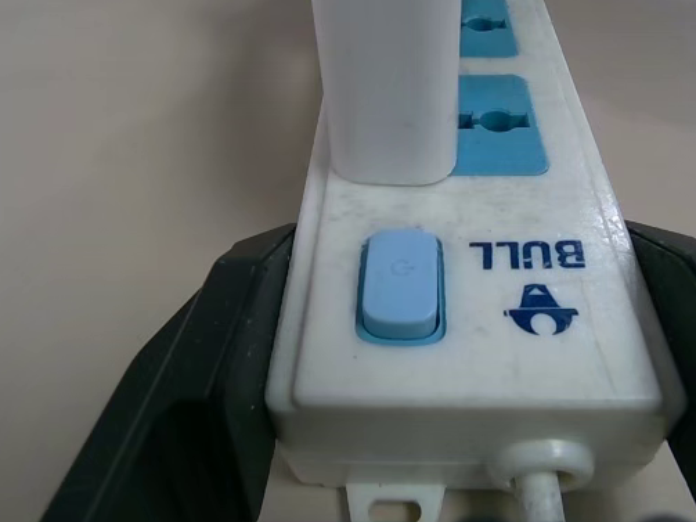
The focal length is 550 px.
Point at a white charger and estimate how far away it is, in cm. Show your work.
Pixel: (382, 21)
Opposite edges: (316, 26), (460, 26)
Size in the image = 460 − 316 = 144 px
Real size ≈ 2.1 cm
Depth = focal length × real size / size in the image = 550 × 2.1 / 144 = 8.0 cm
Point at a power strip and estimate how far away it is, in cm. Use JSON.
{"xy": [464, 323], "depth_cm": 7.9}
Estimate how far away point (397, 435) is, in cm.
7.5
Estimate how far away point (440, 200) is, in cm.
9.6
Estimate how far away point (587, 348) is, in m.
0.075
